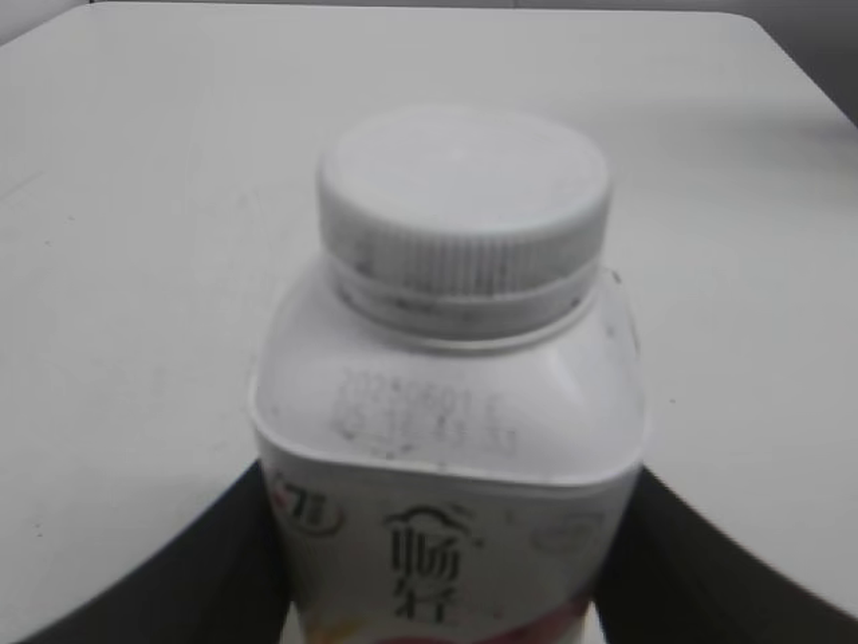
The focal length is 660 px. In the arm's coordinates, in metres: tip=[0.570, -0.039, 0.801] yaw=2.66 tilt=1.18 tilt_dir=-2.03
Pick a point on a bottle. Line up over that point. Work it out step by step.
Bottle: at (451, 455)
Spot straight below the gripper: (444, 494)
Error right in the image ≈ 0.002 m
Error up in the image ≈ -0.019 m (measured parallel to the ground, though from here the point appears above the landing spot)
Image right, in the arm's axes = (cos(yaw), sin(yaw)) = (cos(2.66), sin(2.66)) = (-0.886, 0.463)
Image up, in the arm's axes = (-sin(yaw), cos(yaw)) = (-0.463, -0.886)
Move = error right × image right + error up × image up = 0.002 × (-0.886, 0.463) + (-0.019) × (-0.463, -0.886) = (0.007, 0.018) m
Target = tip + move = (0.570, -0.039) + (0.007, 0.018) = (0.577, -0.021) m
Length of the move = √(0.007² + 0.018²) = 0.019 m
Lined up before the move (within 0.02 m)? 0.019 < 0.02, so yes
